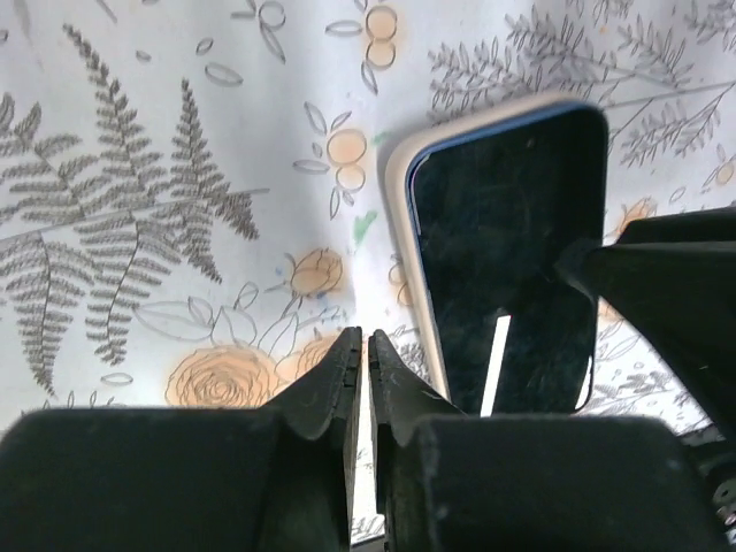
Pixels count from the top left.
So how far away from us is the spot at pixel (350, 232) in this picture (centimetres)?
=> 15.6 centimetres
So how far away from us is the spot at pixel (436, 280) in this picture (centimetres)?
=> 15.8 centimetres
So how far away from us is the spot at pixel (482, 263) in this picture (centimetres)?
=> 16.1 centimetres
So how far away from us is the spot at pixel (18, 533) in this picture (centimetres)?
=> 2.9 centimetres
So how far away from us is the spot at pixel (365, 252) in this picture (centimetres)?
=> 16.0 centimetres
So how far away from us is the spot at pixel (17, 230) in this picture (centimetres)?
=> 12.5 centimetres
